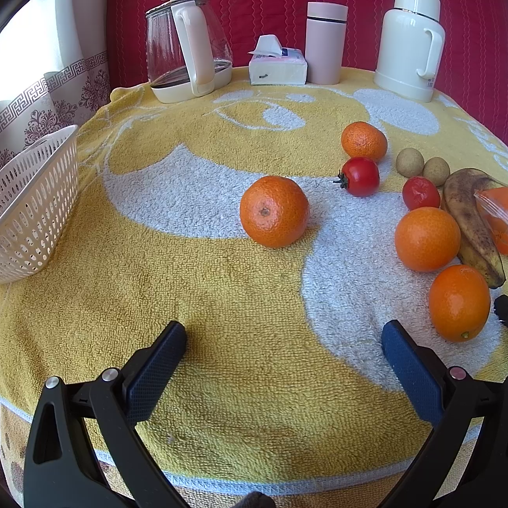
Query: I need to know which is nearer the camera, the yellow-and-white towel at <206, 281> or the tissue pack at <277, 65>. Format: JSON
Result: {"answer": "yellow-and-white towel"}
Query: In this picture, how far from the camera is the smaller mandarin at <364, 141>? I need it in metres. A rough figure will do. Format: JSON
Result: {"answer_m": 0.17}
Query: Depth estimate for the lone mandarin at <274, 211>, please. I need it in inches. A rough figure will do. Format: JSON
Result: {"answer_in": 5}
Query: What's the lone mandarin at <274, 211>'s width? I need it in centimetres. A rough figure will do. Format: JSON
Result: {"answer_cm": 4}
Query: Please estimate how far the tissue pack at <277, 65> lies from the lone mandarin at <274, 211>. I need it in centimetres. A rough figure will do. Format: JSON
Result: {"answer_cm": 33}
